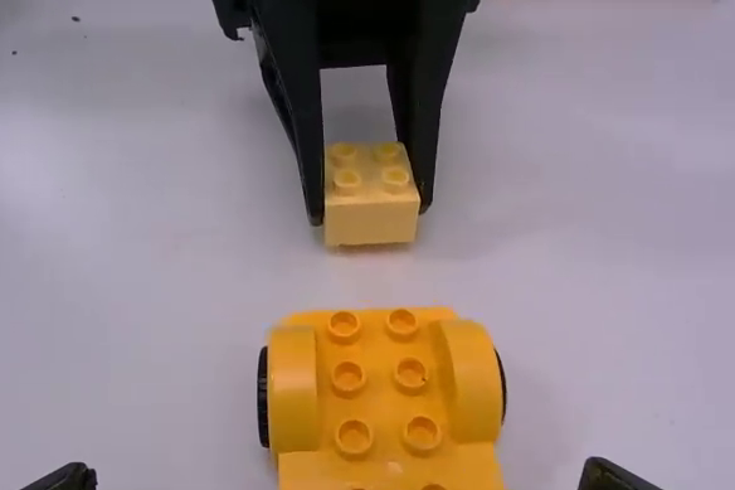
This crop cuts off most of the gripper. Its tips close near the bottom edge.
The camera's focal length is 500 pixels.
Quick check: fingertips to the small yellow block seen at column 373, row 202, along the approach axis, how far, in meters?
Approximately 0.091 m.
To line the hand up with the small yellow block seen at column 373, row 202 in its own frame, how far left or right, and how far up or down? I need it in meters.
Right by 0.012 m; up by 0.033 m.
